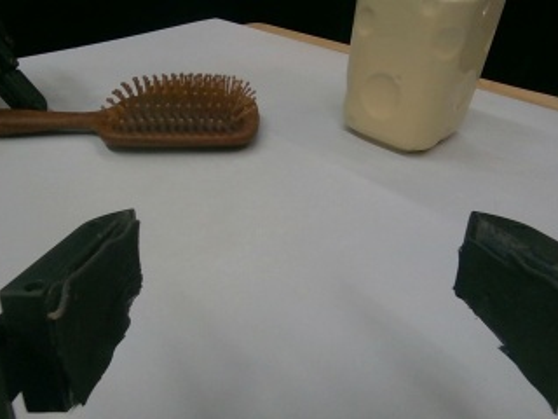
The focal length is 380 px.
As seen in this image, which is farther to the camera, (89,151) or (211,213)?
(89,151)

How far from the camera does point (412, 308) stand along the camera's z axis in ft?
0.614

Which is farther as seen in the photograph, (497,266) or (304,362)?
(304,362)

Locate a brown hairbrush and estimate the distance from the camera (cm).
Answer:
(152, 119), 28.3 cm

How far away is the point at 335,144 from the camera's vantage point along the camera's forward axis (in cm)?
31.3

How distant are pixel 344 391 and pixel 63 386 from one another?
118 mm

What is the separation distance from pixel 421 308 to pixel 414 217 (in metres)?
0.071

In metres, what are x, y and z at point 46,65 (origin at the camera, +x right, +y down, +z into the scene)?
(-0.292, -0.181, 0.457)

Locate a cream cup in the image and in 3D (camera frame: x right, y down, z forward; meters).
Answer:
(412,70), at (0.090, -0.094, 0.261)

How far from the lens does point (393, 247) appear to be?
8.67 inches

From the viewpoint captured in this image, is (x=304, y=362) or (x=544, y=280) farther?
(x=304, y=362)

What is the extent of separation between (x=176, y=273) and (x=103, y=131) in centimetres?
15.6

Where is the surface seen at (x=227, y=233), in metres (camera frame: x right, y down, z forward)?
(-0.031, 0.014, 0.226)

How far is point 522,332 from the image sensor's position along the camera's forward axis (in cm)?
7.8

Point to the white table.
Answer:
(309, 262)

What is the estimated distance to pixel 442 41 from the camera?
0.245 m

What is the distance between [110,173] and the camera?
0.273 metres

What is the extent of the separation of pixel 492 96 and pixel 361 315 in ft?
1.065

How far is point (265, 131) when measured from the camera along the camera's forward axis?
32.7 centimetres

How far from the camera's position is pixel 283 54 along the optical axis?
1.641 feet
